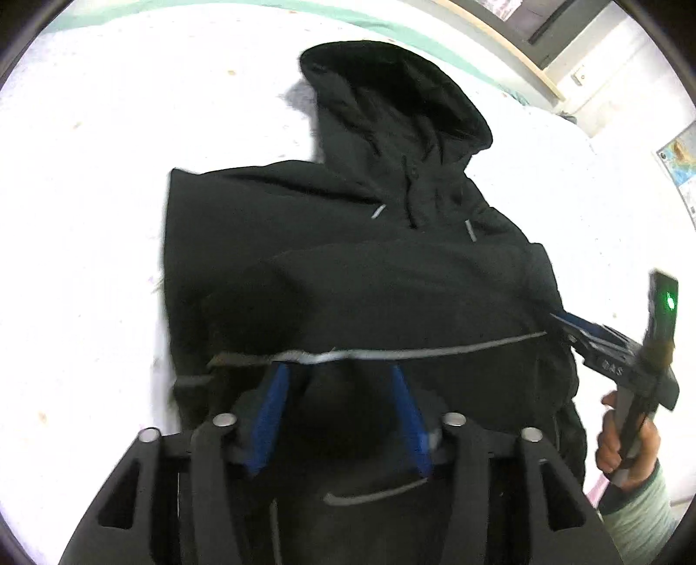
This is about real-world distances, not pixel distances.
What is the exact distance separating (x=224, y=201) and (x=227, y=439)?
0.546ft

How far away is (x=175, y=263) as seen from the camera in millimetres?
154

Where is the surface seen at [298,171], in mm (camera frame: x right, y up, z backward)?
(-40, 102, -202)

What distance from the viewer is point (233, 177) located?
186mm

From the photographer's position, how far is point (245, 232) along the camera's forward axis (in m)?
0.178

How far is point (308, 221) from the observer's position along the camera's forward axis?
196 millimetres

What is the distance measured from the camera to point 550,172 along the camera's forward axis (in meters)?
0.411

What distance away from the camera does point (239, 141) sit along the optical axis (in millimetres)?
203

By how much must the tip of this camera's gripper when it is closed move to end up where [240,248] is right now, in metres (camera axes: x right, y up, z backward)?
(-0.074, 0.067, -0.043)

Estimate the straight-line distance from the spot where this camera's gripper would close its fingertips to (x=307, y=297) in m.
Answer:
0.053

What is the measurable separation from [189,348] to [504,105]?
715 millimetres

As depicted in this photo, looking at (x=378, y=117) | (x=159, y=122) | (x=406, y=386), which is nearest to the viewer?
(x=406, y=386)

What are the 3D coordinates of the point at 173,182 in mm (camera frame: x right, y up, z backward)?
(-137, 89, -166)

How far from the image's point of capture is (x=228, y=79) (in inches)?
8.43

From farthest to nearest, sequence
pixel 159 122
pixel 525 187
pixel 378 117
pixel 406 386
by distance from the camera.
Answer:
pixel 525 187 → pixel 378 117 → pixel 159 122 → pixel 406 386

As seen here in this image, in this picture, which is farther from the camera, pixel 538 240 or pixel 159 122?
pixel 538 240

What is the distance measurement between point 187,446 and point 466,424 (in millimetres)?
87

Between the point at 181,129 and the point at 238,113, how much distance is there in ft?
0.199

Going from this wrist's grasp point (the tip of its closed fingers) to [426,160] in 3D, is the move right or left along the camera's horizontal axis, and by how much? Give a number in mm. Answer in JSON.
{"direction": "right", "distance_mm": 87}

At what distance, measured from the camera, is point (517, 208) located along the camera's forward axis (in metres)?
0.322

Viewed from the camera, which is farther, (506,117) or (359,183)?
(506,117)

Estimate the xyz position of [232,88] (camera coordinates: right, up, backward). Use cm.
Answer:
(-13.1, 23.4, -21.5)

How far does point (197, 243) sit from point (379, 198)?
0.155 meters

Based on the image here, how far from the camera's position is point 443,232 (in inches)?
9.60

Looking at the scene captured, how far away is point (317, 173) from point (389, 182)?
0.242ft

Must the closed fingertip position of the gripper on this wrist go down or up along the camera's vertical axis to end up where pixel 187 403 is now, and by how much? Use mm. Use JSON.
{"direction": "down", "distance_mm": 32}

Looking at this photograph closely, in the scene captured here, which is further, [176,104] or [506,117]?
[506,117]
